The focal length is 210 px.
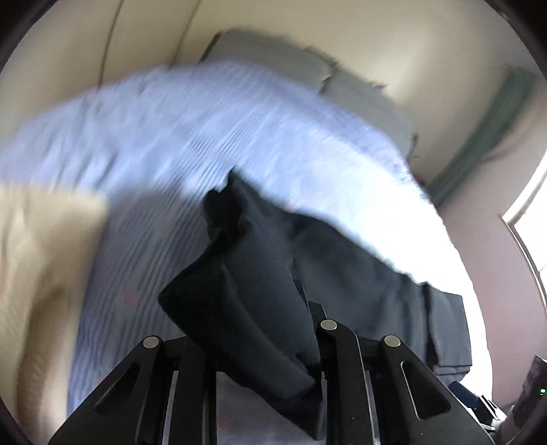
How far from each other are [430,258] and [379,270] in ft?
1.059

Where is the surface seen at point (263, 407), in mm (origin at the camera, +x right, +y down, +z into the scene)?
(-7, 149, 136)

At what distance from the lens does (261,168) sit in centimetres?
36.0

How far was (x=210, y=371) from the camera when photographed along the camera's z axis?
56 millimetres

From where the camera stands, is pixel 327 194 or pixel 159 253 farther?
pixel 327 194

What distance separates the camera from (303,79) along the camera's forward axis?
3.904ft

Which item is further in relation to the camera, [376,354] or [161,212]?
[161,212]

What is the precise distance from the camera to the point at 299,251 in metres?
0.250

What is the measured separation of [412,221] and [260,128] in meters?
0.525

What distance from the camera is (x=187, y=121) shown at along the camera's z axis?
380 millimetres

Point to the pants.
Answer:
(239, 274)

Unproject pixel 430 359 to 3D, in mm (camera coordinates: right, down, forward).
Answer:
(259, 204, 221)

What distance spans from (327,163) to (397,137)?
1.354 meters

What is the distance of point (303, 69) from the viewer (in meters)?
1.168

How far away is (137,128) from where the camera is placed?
0.307 metres

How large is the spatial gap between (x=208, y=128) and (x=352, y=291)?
39.9 centimetres

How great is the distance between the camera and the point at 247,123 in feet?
1.564

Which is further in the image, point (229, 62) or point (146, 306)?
point (229, 62)
